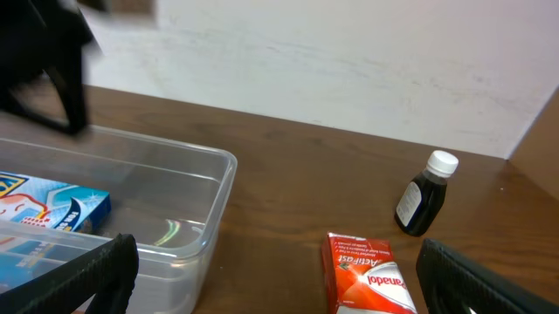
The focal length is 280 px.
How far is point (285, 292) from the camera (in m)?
0.268
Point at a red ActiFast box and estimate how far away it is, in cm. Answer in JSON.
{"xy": [365, 284], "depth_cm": 24.8}
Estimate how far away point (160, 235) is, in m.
0.295
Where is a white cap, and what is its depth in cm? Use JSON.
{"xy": [443, 161], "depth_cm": 32.6}
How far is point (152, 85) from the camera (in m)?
0.584
